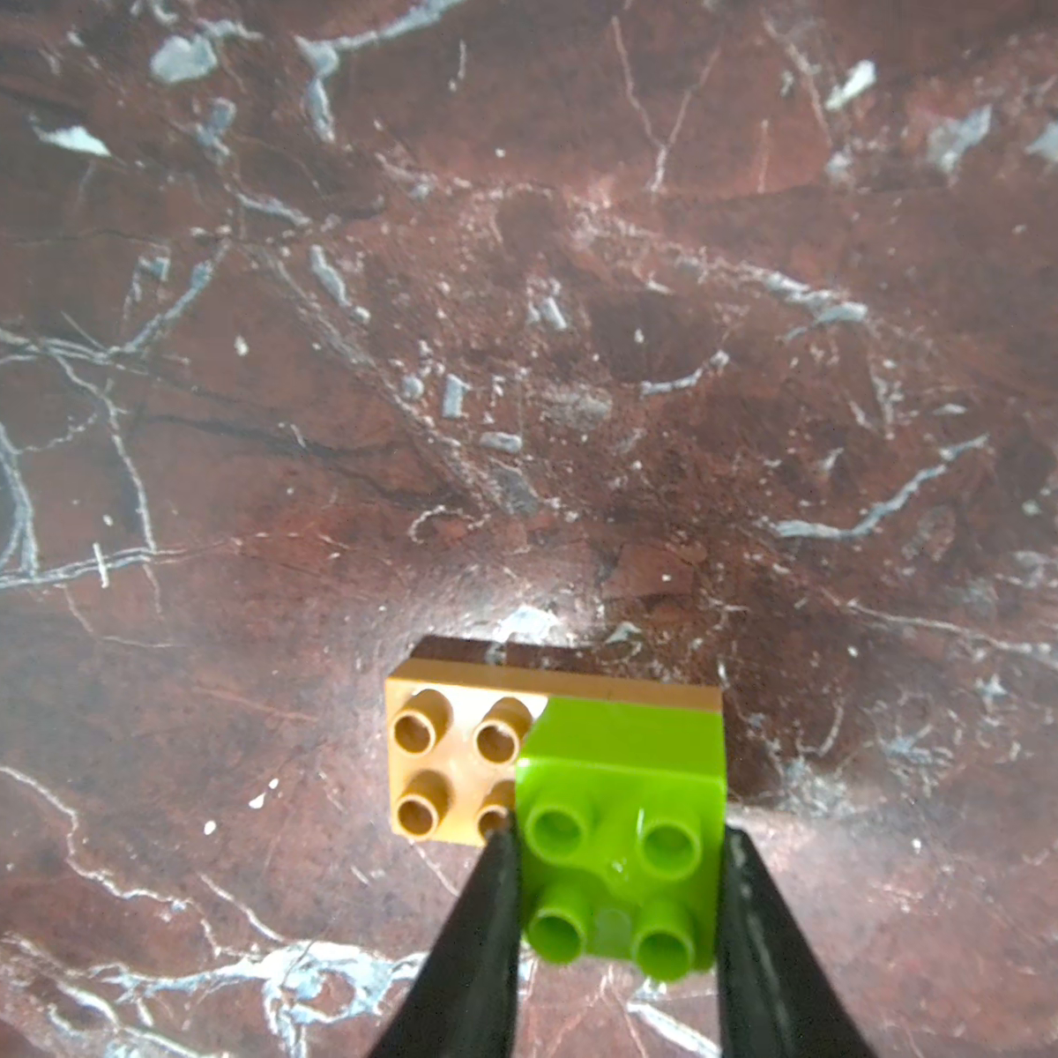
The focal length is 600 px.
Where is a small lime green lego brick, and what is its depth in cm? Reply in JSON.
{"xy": [620, 769], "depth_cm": 8.8}
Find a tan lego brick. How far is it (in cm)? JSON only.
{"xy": [461, 711], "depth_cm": 11.0}
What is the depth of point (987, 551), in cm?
10.3
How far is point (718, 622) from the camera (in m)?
0.11
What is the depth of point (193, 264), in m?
0.12
